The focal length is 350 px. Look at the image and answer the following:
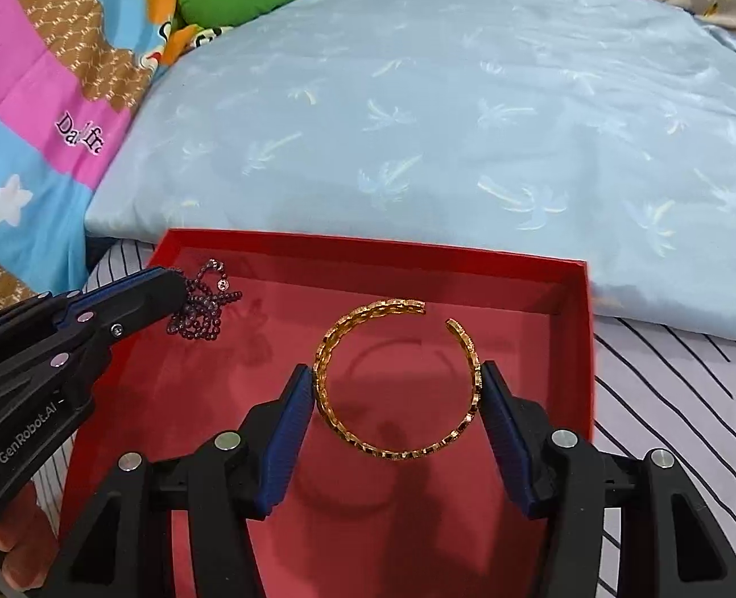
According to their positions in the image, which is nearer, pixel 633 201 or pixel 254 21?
pixel 633 201

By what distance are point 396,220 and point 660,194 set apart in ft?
0.550

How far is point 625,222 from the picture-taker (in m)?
0.149

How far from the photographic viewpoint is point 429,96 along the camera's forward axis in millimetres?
237

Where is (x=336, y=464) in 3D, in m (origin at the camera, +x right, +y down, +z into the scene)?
(-0.016, 0.080, 0.157)

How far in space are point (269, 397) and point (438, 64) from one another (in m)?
0.301

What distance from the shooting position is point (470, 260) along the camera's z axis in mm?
151

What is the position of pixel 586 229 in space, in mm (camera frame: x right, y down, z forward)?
(112, -35, 154)

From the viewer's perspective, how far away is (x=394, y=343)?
0.182 m

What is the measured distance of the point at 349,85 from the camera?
26.8 centimetres

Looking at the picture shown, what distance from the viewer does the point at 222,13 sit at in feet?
1.664

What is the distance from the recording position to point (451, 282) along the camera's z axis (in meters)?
0.168

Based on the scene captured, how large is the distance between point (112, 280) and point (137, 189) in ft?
0.285

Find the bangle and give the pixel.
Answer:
(395,380)

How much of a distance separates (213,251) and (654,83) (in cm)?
42.9

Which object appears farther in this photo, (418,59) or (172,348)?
(418,59)

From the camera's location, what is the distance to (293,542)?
14.0 cm

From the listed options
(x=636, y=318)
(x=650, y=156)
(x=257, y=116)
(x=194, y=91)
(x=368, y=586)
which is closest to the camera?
(x=368, y=586)
